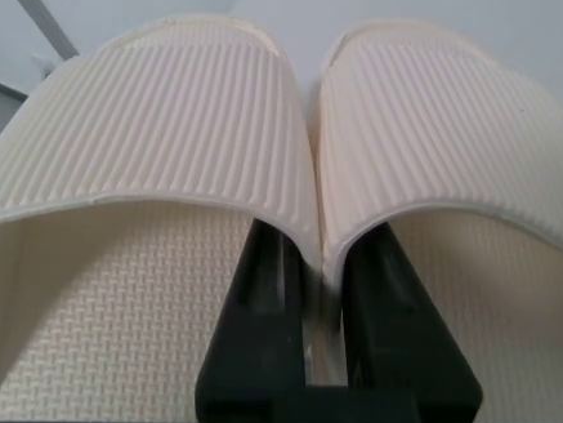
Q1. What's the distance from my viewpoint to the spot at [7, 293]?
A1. 13.3 centimeters.

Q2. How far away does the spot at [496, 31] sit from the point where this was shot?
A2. 28.3 centimeters.

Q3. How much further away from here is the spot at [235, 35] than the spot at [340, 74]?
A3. 3.8 centimeters.

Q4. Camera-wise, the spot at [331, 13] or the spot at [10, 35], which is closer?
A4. The spot at [331, 13].

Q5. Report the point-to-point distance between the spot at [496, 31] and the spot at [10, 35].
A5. 113.0 centimeters.

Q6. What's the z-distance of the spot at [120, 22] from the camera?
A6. 74.6 centimeters.

